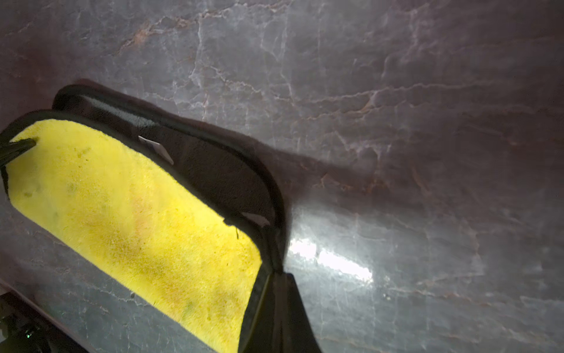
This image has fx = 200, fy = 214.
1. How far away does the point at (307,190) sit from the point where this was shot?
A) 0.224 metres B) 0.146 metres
B
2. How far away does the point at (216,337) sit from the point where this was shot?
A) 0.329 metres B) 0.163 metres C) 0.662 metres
B
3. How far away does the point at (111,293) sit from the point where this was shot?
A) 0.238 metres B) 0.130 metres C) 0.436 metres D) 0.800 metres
A
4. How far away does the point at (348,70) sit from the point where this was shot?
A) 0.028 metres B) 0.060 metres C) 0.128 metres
C
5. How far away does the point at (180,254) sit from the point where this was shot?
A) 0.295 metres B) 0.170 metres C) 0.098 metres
B
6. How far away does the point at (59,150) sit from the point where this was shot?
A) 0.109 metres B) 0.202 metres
B
